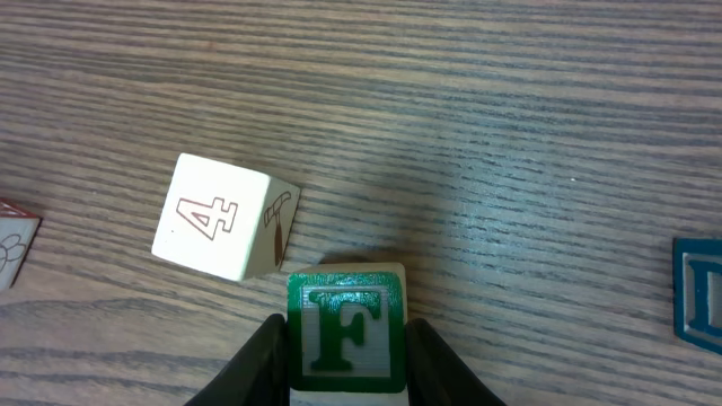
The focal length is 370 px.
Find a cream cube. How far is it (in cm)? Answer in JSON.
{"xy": [229, 209], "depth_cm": 10.1}
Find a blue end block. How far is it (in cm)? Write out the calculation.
Location: (697, 253)
Opposite edges: (697, 239), (697, 344)
Apparent size = 344 - 239 = 105 px
Physical size ≈ 2.9 cm
Distance = focal length × physical size / apparent size = 370 × 2.9 / 105 = 10.2 cm
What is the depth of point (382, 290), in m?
0.089
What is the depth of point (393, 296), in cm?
8.8
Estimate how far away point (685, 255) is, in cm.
10.6
